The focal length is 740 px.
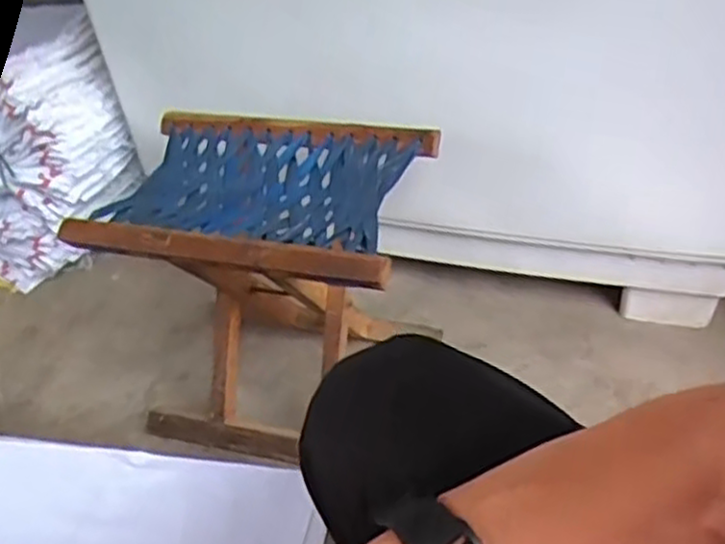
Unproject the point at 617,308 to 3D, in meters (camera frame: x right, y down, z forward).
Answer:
(0.305, 0.043, 0.888)

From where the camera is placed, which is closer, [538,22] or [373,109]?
[538,22]

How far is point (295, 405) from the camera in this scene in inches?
33.42

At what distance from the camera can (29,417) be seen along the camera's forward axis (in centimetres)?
88.5

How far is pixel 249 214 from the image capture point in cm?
70.2

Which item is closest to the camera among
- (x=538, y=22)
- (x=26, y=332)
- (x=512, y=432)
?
(x=512, y=432)

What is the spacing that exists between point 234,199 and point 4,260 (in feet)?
1.777

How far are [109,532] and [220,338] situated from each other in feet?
1.215

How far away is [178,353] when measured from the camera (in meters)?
0.963

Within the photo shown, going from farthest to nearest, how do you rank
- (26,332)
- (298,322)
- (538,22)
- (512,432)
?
(26,332) → (298,322) → (538,22) → (512,432)

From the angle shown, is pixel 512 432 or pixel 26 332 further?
pixel 26 332

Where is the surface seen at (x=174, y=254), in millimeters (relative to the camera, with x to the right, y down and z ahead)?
(-166, -16, 657)

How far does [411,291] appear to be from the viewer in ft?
3.083

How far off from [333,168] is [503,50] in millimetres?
201

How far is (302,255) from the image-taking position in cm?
60.8

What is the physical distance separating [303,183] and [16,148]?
1.614ft

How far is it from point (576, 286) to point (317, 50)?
1.325 feet

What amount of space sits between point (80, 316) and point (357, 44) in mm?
582

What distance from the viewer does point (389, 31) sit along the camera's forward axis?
679 mm

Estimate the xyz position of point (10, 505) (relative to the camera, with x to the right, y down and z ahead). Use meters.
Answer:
(-0.235, 0.155, 0.496)

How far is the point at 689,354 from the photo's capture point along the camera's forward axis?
2.815ft

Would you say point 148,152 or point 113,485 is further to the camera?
point 148,152

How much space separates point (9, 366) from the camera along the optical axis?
0.963 metres
